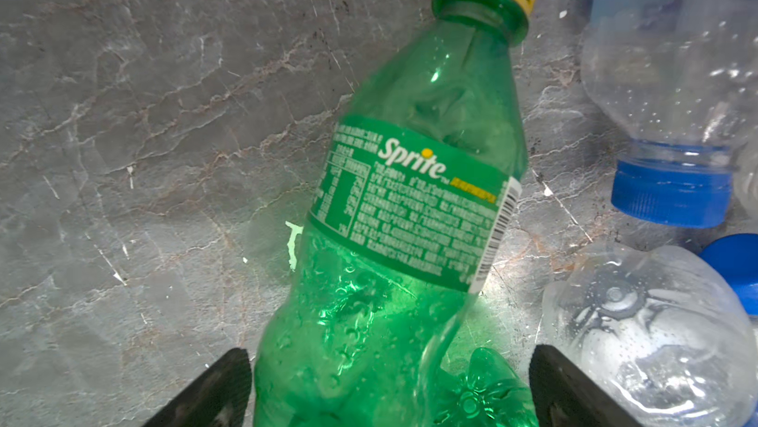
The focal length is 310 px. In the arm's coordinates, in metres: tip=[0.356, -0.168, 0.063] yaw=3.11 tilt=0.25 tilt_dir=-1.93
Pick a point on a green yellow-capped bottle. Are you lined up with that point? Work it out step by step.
Green yellow-capped bottle: at (396, 226)
Where the gripper would land: (380, 279)
Gap right in the picture ~ 0.001 m
Gap up in the picture ~ 0.046 m
Picture right, in the arm's axes = (cos(yaw), sin(yaw)) = (cos(3.11), sin(3.11)) = (-1.000, 0.032)
Picture up, in the arm's axes = (-sin(yaw), cos(yaw)) = (-0.032, -1.000)
Move = gap right * picture right + gap up * picture up = 0.001 * (-1.000, 0.032) + 0.046 * (-0.032, -1.000) = (-0.002, -0.046) m
Goal = tip + move = (0.356, -0.168) + (-0.002, -0.046) = (0.354, -0.214) m
Distance to move = sqrt((-0.002)**2 + (-0.046)**2) = 0.046 m
Lined up (within 0.02 m)? 0.046 >= 0.02, so no
